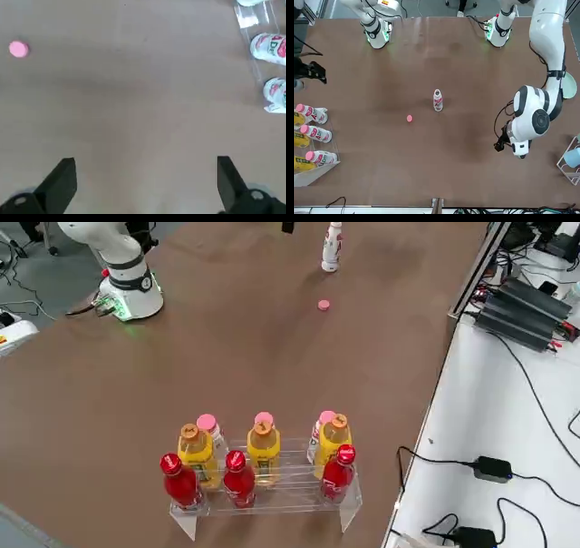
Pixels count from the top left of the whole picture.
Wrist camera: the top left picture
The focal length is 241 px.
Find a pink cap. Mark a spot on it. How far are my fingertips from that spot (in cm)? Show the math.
Where the fingertips would meet: pixel (148, 158), depth ≈ 15.6 cm
Pink cap: pixel (18, 49), depth ≈ 58.2 cm
Ahead = object depth - fingertip depth = 58.2 - 15.6 = 42.6 cm
Right of the fingertips ≈ -34.2 cm
Down from the fingertips ≈ -11.5 cm
Total distance = √(ahead² + right² + down²) = √(42.6² + (-34.2)² + (-11.5)²) = 55.8 cm
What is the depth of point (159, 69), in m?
0.616
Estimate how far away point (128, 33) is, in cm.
59.5
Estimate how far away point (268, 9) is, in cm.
58.8
